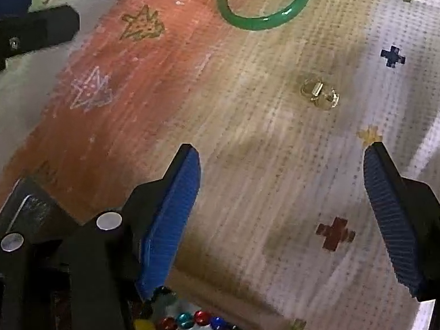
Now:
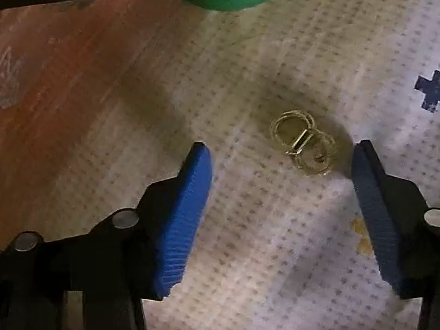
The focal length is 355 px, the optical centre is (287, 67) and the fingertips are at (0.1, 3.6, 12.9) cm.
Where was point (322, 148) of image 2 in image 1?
[331, 94]
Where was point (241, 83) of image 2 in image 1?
[277, 68]
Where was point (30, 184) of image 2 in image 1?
[131, 153]
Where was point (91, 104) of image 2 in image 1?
[177, 94]
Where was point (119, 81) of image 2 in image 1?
[196, 79]
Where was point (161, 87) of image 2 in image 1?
[228, 78]
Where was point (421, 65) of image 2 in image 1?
[383, 44]
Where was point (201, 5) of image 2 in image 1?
[243, 27]
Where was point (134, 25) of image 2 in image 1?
[198, 44]
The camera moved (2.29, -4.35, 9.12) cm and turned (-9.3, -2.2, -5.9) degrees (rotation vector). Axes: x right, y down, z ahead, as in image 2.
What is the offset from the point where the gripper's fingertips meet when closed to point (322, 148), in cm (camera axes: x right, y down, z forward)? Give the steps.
Match in image 1: (331, 94)
Lens distortion: small
Without the rotation = (331, 94) rotated by (9.3, 2.2, 5.9) degrees = (345, 41)
Parallax in y = 41 - 148 = -107 px
Pixels from centre = 41 - 67 = -26 px
Depth = (focal length * move down - pixels from centre * move ahead) / parallax = (355 * (-4.35) - (-26) * 9.12) / (-107) = (-1544.25 - (-237.12)) / (-107) = -1307.13 / (-107) = 12.2 cm
Right of the camera = (x - centre x) * depth / focal length = (322 - 287) * 12.2 / 355 = 1.2 cm
Down from the camera = (y - centre y) * depth / focal length = (148 - 67) * 12.2 / 355 = 2.8 cm
From the fingertips = (right, down, depth) - fingertips = (1.2, 2.8, 12.2) - (0.1, 3.6, 12.9) = (1.1, -0.8, -0.7) cm
Between the fingers? maybe
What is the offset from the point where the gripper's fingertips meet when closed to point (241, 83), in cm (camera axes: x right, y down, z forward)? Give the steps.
Match in image 1: (277, 68)
Lens distortion: small
Without the rotation = (277, 68) rotated by (9.3, 2.2, 5.9) degrees = (294, 10)
Parallax in y = 10 - 83 = -73 px
Pixels from centre = 10 - 67 = -57 px
Depth = (focal length * move down - pixels from centre * move ahead) / parallax = (355 * (-4.35) - (-57) * 9.12) / (-73) = (-1544.25 - (-519.84)) / (-73) = -1024.41 / (-73) = 14.0 cm
Right of the camera = (x - centre x) * depth / focal length = (241 - 287) * 14.0 / 355 = -1.8 cm
Down from the camera = (y - centre y) * depth / focal length = (83 - 67) * 14.0 / 355 = 0.6 cm
From the fingertips = (right, down, depth) - fingertips = (-1.8, 0.6, 14.0) - (0.1, 3.6, 12.9) = (-1.9, -3.0, 1.1) cm
Between the fingers? no
